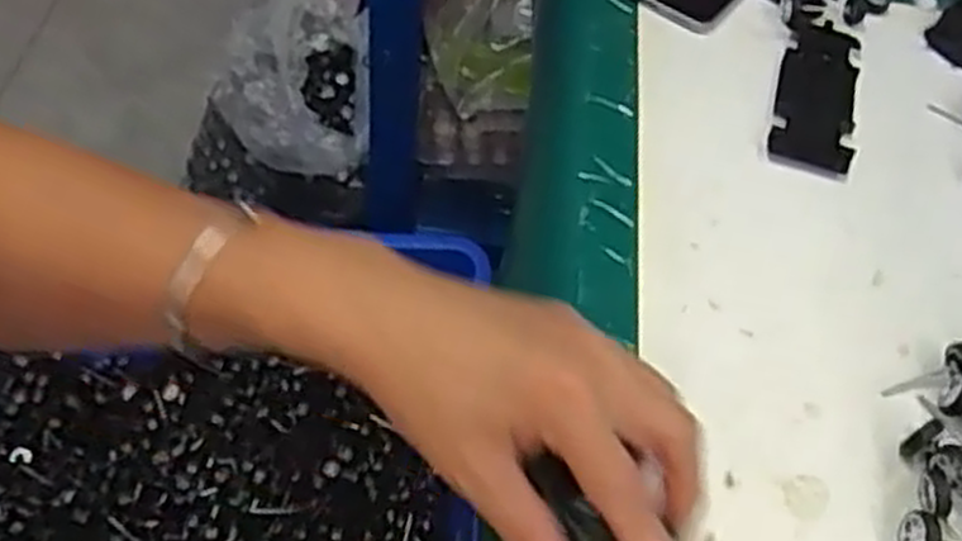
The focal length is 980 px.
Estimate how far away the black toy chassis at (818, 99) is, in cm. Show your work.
Endpoints: (830, 24), (805, 171)
True span ≈ 8.9 cm
Span in the image = √((830 - 805)² + (171 - 24)²) = 149 px
Depth = focal length × true span / span in the image = 980 × 8.9 / 149 = 58.5 cm
